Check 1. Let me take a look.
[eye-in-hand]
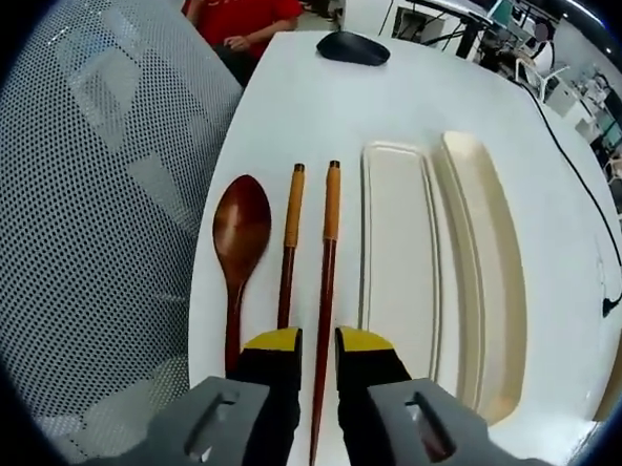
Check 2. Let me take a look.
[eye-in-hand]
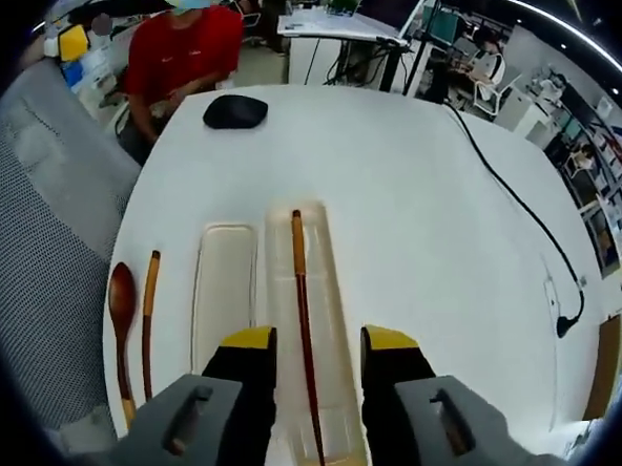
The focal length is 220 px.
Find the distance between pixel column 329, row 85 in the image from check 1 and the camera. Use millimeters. 208
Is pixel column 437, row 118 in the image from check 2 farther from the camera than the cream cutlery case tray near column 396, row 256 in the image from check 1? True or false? True.
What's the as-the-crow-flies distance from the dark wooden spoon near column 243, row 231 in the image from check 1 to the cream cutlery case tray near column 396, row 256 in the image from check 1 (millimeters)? 101
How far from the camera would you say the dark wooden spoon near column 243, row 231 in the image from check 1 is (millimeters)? 135
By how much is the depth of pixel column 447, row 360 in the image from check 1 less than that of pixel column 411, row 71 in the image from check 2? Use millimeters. 1177
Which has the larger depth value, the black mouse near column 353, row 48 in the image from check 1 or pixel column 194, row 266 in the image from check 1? black mouse near column 353, row 48 in the image from check 1
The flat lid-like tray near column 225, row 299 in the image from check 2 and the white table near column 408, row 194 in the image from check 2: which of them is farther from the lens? white table
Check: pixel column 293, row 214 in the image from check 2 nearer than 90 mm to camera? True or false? False.
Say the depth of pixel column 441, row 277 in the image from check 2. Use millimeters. 195
